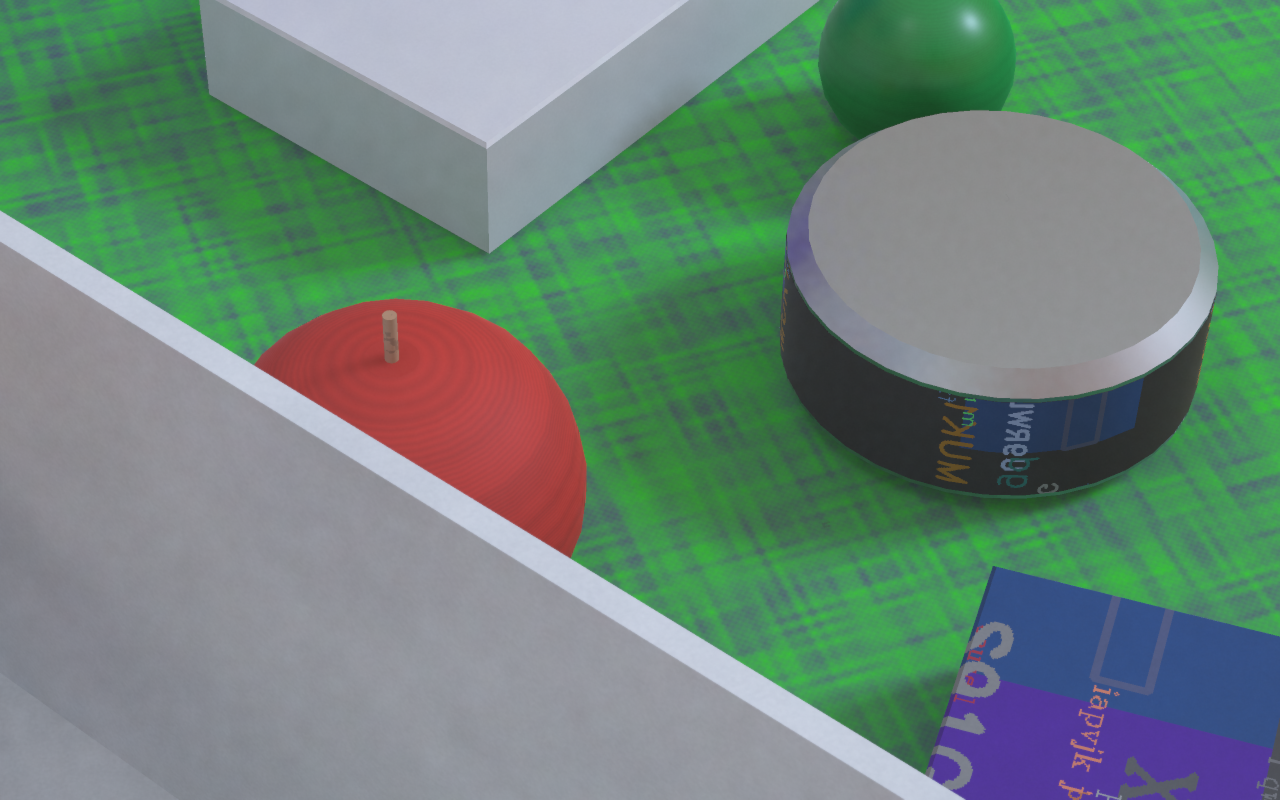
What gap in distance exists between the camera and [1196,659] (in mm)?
508

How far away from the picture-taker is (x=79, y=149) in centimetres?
64.5

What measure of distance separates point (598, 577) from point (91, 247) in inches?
10.16

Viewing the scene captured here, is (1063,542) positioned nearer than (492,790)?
No

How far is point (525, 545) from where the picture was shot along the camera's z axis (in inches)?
15.72

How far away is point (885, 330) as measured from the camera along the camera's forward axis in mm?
556

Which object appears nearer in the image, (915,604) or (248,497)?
(248,497)

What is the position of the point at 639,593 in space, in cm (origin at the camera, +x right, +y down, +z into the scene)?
(0.0, 3.7, 55.4)

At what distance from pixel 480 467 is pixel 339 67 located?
0.148 m

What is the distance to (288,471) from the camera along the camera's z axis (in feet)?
1.391

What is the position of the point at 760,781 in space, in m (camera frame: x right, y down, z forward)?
(0.016, 0.050, 0.389)

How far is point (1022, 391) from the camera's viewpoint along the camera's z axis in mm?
549

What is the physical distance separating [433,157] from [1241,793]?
0.736 ft

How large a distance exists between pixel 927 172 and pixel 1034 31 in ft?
0.347

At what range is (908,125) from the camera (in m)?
0.600

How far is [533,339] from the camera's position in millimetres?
604

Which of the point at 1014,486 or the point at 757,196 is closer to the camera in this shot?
the point at 1014,486
